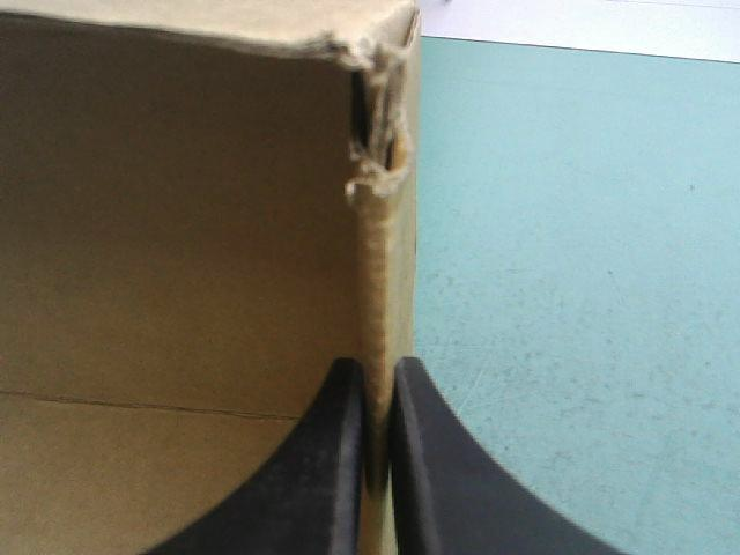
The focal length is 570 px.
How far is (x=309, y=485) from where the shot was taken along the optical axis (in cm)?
7.4

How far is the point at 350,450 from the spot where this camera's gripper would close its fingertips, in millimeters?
39

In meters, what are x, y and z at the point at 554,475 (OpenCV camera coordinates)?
(0.079, 0.096, 0.246)

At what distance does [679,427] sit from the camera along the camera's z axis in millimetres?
257

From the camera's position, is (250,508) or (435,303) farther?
(435,303)

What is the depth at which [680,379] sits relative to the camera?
271 mm

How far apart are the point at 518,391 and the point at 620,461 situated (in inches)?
1.97

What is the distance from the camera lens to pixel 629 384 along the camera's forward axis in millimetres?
271

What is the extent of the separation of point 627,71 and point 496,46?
0.325 feet

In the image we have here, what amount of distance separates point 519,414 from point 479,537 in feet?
0.703

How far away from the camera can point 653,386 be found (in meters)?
0.270

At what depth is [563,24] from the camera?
1.550 ft

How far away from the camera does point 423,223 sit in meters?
0.339

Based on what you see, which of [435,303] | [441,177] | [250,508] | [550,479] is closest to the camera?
[250,508]

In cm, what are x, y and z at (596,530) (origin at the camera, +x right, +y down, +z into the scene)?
(9.1, 11.3, 23.2)

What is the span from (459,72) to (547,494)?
0.308 m

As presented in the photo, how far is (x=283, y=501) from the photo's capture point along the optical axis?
0.070 metres

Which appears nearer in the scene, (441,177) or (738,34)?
(441,177)

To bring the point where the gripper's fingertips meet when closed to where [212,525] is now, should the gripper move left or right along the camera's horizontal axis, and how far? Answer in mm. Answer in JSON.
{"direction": "left", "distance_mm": 19}

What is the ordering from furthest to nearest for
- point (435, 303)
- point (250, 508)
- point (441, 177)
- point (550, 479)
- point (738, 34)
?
point (738, 34), point (441, 177), point (435, 303), point (550, 479), point (250, 508)

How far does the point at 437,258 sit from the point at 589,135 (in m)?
0.149

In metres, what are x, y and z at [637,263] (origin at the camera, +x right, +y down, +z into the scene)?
(0.147, 0.007, 0.316)

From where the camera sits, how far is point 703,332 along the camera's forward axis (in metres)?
0.287

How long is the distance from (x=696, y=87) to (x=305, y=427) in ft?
1.424

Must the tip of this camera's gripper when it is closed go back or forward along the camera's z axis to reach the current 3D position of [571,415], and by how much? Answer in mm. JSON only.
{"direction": "forward", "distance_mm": 140}

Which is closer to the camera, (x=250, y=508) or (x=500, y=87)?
(x=250, y=508)

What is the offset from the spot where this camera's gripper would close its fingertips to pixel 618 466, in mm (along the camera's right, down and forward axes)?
(105, 61, 125)
